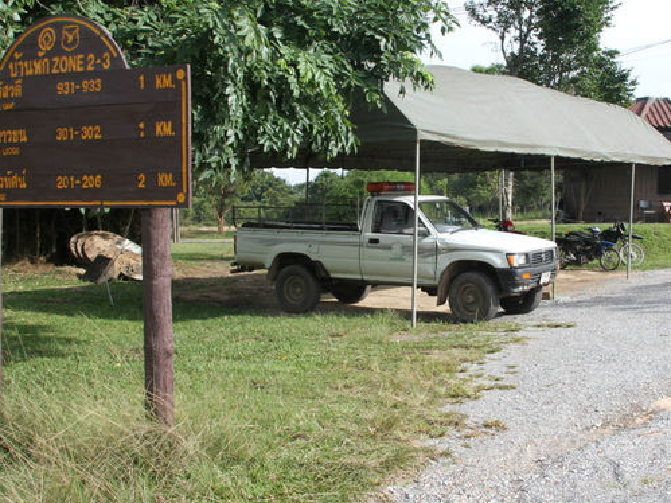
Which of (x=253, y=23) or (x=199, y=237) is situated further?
(x=199, y=237)

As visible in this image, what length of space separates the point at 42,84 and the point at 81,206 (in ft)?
2.84

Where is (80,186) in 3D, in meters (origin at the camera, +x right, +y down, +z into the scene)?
(-1.64, -0.43, 5.71)

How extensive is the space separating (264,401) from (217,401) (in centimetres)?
57

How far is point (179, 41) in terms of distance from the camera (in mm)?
7568

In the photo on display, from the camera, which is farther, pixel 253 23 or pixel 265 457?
pixel 253 23

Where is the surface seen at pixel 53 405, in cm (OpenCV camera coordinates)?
(-178, 97, 571)

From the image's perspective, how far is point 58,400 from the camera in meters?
6.01

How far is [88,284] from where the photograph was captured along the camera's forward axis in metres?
17.5

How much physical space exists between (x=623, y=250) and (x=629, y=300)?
22.2 ft

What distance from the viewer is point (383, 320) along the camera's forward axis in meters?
11.5

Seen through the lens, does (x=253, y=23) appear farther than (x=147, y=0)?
No

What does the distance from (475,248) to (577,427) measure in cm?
552

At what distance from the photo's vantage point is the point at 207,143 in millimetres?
8102

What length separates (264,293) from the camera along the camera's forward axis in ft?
52.8

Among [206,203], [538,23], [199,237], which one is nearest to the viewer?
[538,23]

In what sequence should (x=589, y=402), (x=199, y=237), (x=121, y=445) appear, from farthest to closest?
(x=199, y=237) > (x=589, y=402) > (x=121, y=445)

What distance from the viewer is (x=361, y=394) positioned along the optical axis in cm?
719

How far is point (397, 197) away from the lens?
479 inches

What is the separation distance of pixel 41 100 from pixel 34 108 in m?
0.08

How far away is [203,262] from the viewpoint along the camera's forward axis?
21.9 m

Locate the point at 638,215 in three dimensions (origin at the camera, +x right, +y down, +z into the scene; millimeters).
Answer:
(11391, -1323, 30908)

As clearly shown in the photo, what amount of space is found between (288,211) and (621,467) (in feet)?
32.9
